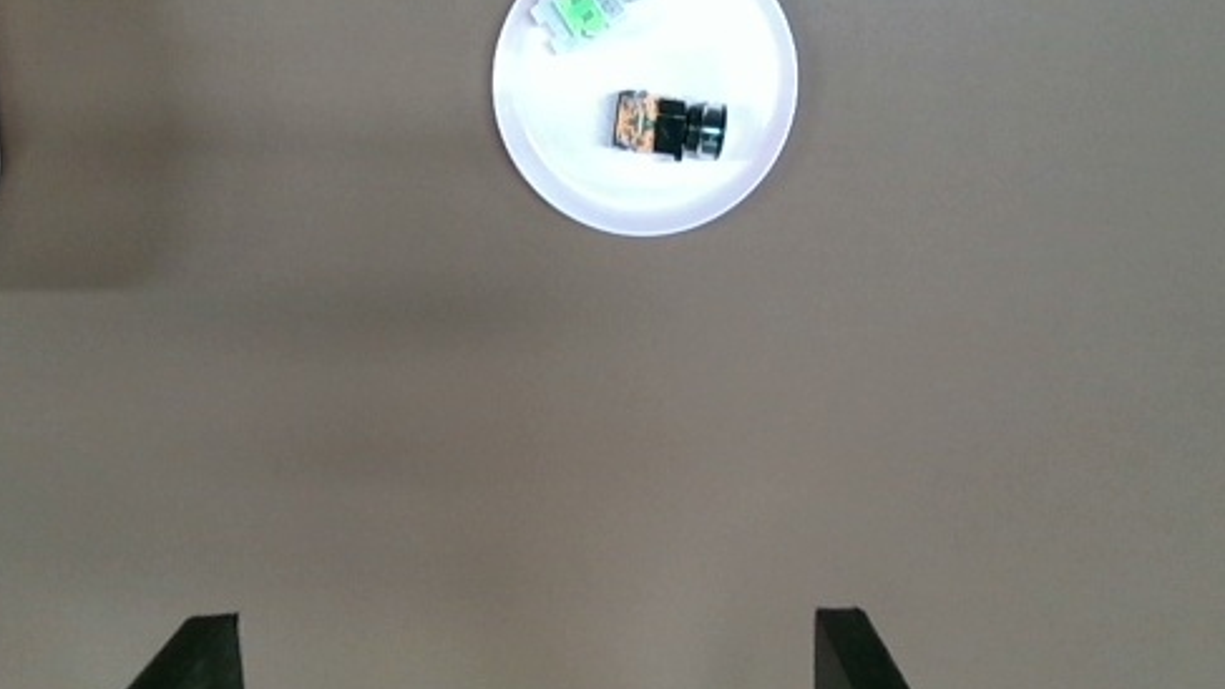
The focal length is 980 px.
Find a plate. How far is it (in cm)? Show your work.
Location: (705, 38)
Edge pixels: (494, 81), (796, 81)
Size in pixels = 796 - 494 = 302 px
Real size ≈ 18.4 cm
Depth = focal length × real size / size in pixels = 980 × 18.4 / 302 = 59.7 cm
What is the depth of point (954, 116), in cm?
60.5
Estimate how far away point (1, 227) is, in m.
0.636
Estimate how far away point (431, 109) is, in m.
0.612
